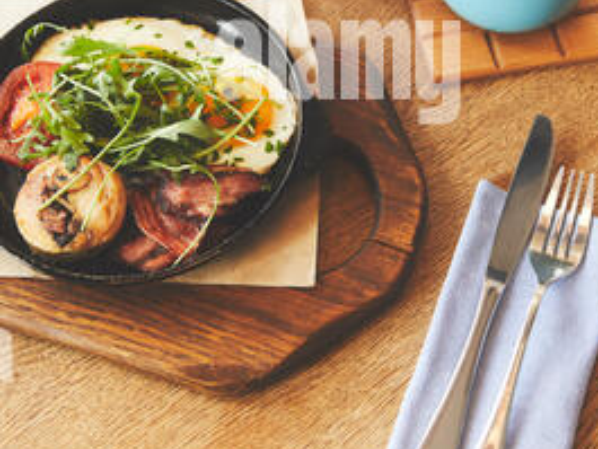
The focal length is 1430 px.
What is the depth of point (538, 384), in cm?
69.1
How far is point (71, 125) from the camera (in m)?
0.72
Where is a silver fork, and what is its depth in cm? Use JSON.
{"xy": [549, 267], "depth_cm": 71.2}
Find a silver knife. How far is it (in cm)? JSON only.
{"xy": [497, 278], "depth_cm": 71.0}
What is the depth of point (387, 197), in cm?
74.3
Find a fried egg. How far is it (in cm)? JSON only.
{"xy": [224, 73], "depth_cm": 76.0}
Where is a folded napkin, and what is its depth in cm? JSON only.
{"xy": [529, 407], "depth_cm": 68.5}
